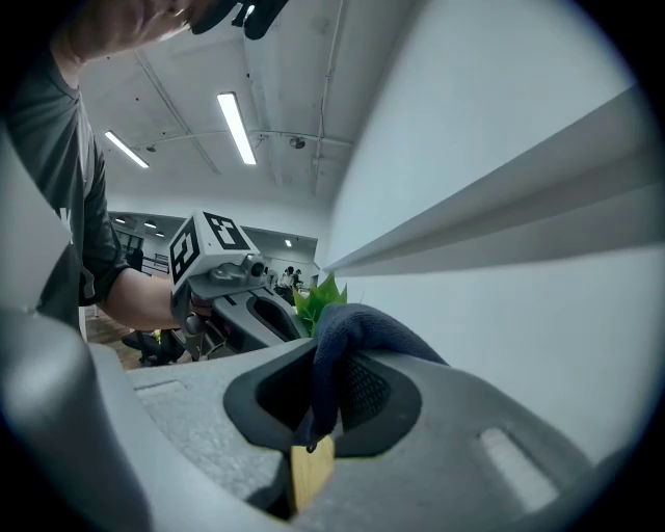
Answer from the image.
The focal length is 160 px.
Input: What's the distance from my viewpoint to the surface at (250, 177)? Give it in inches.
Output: roughly 122.0 in
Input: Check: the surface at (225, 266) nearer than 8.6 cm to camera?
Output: no
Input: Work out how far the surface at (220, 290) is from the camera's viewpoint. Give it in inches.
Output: roughly 5.1 in
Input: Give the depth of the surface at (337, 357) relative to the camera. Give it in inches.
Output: roughly 3.0 in
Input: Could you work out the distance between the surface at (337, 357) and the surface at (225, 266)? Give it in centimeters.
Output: roughly 13.6 cm
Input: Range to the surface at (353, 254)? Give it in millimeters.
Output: roughly 1169 mm
